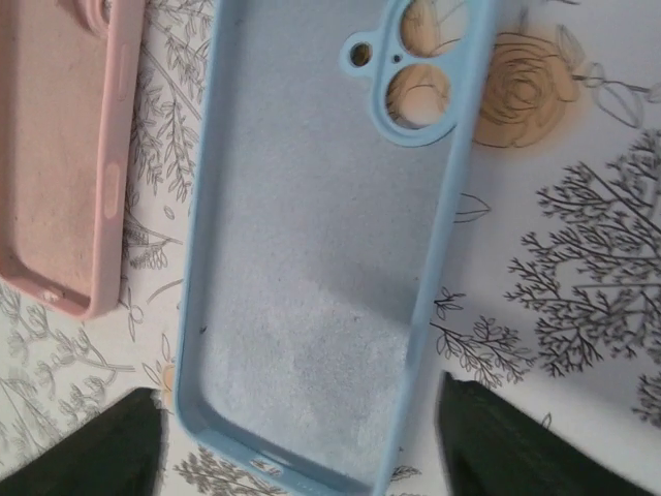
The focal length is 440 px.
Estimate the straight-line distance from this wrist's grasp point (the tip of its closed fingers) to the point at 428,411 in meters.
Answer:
0.046

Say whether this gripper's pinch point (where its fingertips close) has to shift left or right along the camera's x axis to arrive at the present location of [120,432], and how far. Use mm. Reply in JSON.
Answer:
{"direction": "left", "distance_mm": 31}

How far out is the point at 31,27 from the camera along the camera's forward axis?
17.4 centimetres

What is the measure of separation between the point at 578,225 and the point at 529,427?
0.054 metres

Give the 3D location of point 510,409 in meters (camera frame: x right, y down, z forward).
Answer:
(0.031, 0.028, 0.079)

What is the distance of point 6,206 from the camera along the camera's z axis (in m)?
0.187

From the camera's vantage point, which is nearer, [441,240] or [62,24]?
[441,240]

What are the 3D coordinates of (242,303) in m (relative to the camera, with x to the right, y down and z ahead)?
(-0.030, 0.019, 0.147)

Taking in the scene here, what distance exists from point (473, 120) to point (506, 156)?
12 mm

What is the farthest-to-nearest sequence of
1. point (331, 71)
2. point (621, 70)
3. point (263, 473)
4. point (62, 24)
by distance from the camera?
1. point (62, 24)
2. point (263, 473)
3. point (331, 71)
4. point (621, 70)

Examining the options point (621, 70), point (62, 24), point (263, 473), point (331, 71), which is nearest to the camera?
point (621, 70)

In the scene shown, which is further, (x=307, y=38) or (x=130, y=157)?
(x=130, y=157)

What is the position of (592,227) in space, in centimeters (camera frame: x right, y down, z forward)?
(6.0, -0.5, 10.5)

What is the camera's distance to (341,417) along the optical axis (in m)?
0.137

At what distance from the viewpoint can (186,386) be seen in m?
0.154

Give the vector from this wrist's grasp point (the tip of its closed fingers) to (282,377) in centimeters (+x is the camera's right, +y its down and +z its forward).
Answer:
(-1.1, 0.8, 4.9)

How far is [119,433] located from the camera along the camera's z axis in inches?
2.83

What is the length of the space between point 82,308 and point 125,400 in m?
0.111

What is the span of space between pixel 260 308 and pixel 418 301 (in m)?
0.052

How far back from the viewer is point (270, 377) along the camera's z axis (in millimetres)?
146

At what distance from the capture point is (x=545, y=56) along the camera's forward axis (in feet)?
0.344

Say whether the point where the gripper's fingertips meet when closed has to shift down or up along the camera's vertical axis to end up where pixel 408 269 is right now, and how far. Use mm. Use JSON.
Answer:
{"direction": "up", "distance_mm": 29}

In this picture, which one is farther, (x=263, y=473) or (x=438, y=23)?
(x=263, y=473)

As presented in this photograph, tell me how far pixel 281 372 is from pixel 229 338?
0.022 m

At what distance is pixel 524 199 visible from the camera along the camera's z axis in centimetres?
11.0

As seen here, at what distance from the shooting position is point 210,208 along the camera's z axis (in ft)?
0.480
